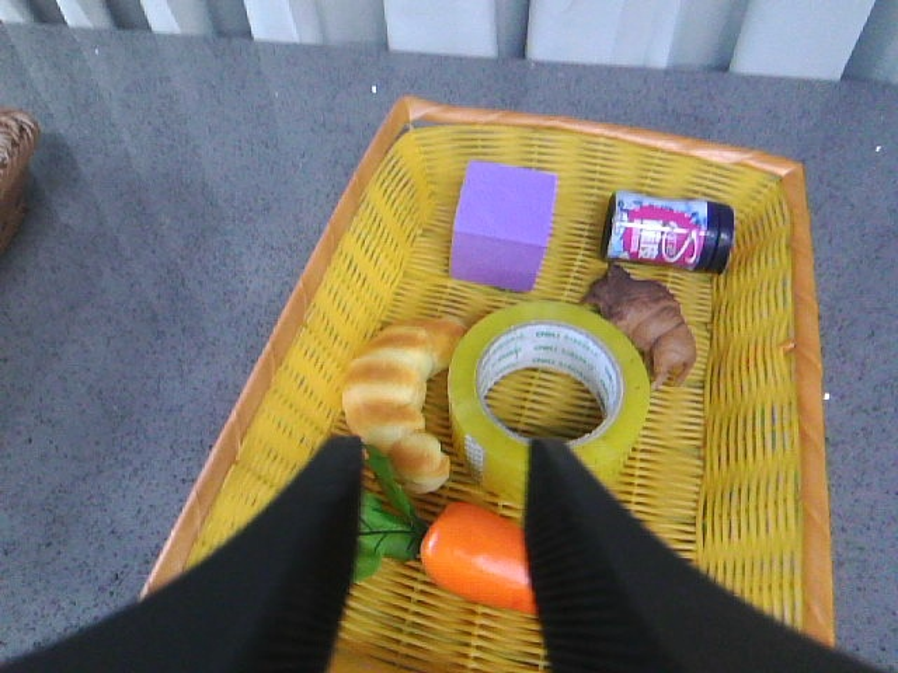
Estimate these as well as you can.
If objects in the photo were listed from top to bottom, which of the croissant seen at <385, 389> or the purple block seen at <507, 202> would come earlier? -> The purple block
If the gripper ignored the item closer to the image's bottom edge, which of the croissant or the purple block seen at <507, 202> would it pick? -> The purple block
